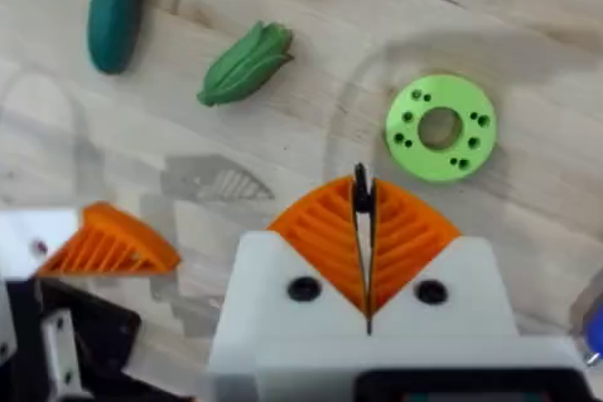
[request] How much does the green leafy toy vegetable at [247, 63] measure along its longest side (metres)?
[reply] ~0.091 metres
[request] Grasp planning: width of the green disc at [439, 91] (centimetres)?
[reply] ~8.7 centimetres
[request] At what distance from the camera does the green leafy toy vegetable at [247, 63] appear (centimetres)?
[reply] ~36.9 centimetres
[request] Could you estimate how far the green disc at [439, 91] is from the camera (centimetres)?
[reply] ~37.0 centimetres
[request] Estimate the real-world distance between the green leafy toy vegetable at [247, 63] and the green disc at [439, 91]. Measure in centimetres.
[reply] ~15.5 centimetres
